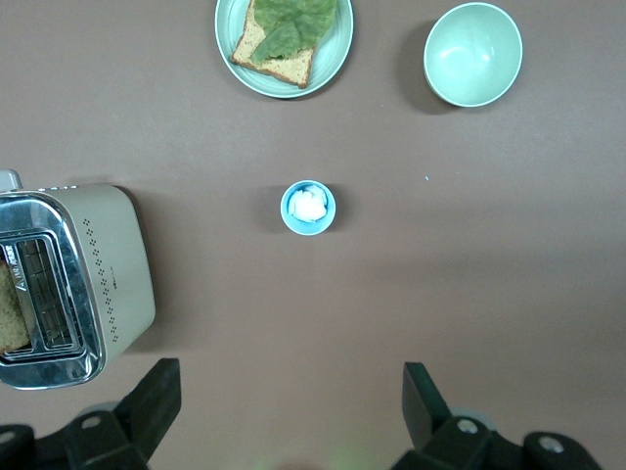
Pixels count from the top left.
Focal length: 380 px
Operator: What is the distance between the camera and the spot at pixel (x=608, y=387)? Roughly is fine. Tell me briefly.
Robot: Approximately 67 cm.
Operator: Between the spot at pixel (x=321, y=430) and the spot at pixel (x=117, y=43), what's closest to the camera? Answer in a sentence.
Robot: The spot at pixel (x=117, y=43) is closest.
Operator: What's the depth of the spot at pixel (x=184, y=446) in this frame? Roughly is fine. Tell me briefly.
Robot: Estimated at 70 cm.
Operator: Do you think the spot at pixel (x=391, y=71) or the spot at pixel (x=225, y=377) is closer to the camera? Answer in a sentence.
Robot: The spot at pixel (x=391, y=71) is in front.
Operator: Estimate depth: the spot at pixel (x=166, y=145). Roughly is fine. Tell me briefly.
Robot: 60 cm, roughly.
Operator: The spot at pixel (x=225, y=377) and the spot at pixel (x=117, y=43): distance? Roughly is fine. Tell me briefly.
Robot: About 57 cm apart.
